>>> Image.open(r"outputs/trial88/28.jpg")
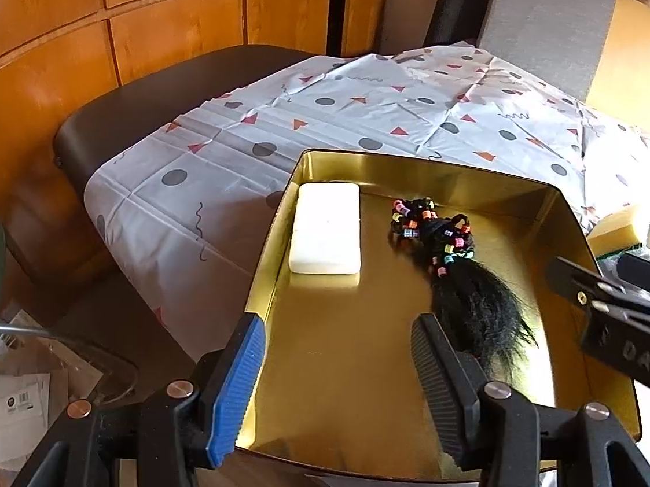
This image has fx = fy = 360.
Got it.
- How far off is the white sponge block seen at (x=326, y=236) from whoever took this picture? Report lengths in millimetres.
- The depth is 299 millimetres.
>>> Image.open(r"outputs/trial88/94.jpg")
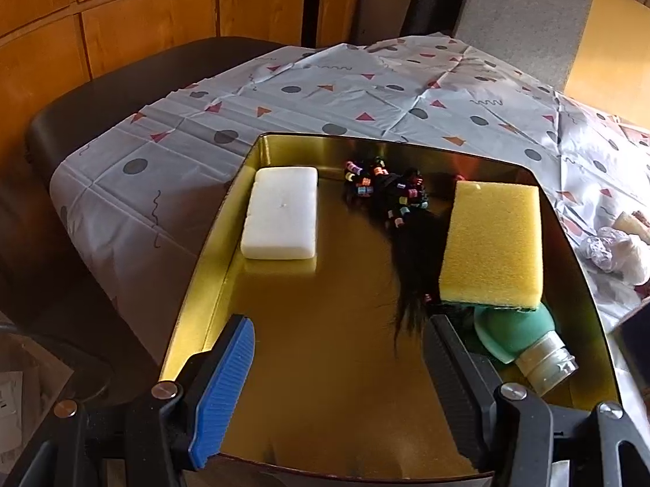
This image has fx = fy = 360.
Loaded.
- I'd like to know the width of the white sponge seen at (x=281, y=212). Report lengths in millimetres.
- 58 millimetres or so.
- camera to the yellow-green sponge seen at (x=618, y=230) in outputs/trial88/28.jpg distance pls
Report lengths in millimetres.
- About 281 millimetres from the camera.
